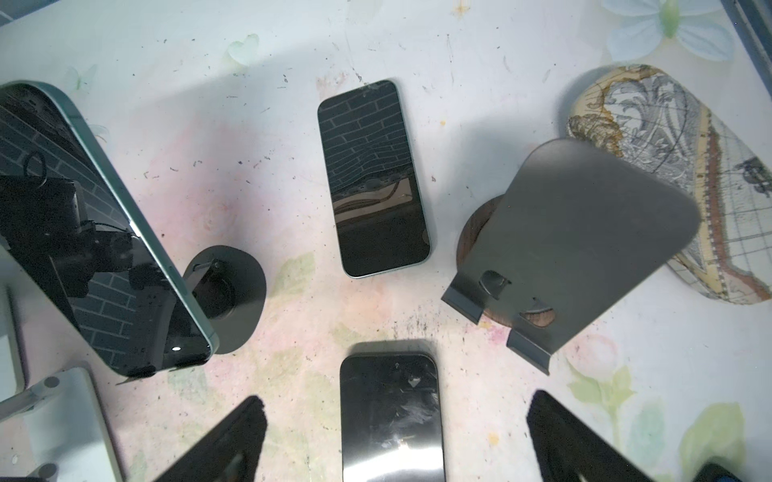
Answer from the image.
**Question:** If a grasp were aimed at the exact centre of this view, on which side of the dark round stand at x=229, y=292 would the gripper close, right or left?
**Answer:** right

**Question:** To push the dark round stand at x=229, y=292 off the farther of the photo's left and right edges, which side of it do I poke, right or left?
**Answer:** left

